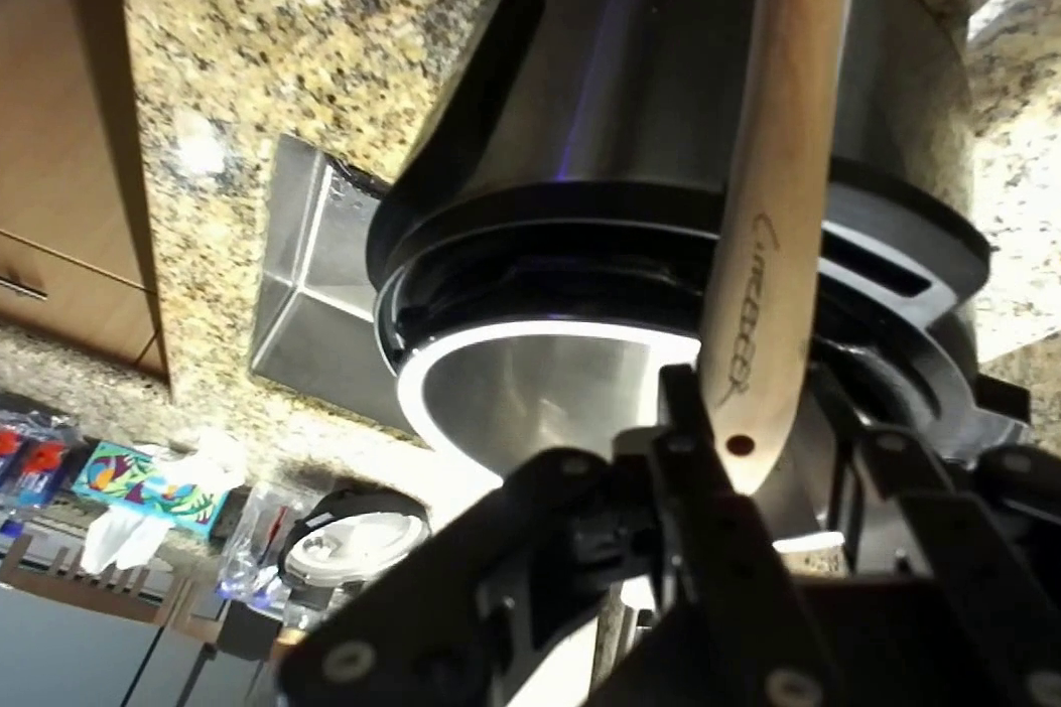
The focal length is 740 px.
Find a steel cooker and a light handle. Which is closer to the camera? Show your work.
Steel cooker: pixel (652, 124), depth: about 23.1 cm
Light handle: pixel (773, 235), depth: about 14.5 cm
Compare the depths: 14.5 < 23.1
Closer: light handle
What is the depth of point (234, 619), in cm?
216.4
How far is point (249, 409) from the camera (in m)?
1.002
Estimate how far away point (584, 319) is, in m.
0.214
